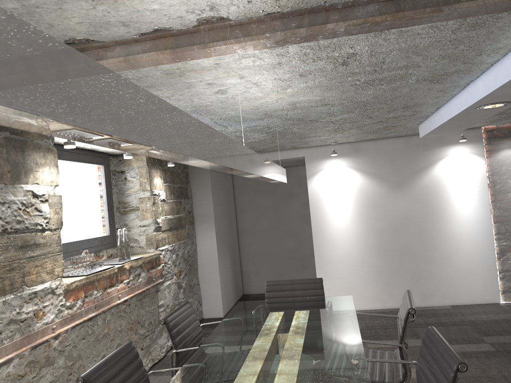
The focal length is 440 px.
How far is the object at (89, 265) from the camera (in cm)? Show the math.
Edges: (82, 266), (103, 265)
True size ~ 17.6 cm
Size in pixels = sqrt((103 - 82)**2 + (266 - 265)**2) = 21 px
Distance from the camera = focal length * true size / size in pixels = 440 * 17.6 / 21 = 368.8 cm
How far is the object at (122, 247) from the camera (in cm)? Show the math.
Edges: (120, 228), (122, 261)
True size ~ 30.4 cm
Size in pixels = sqrt((122 - 120)**2 + (261 - 228)**2) = 33 px
Distance from the camera = focal length * true size / size in pixels = 440 * 30.4 / 33 = 405.3 cm
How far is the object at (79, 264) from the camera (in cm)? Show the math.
Edges: (64, 268), (91, 268)
True size ~ 20.8 cm
Size in pixels = 91 - 64 = 27 px
Distance from the camera = focal length * true size / size in pixels = 440 * 20.8 / 27 = 339.0 cm
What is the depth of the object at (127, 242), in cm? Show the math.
Edges: (125, 227), (127, 259)
True size ~ 30.1 cm
Size in pixels = sqrt((127 - 125)**2 + (259 - 227)**2) = 32 px
Distance from the camera = focal length * true size / size in pixels = 440 * 30.1 / 32 = 413.9 cm
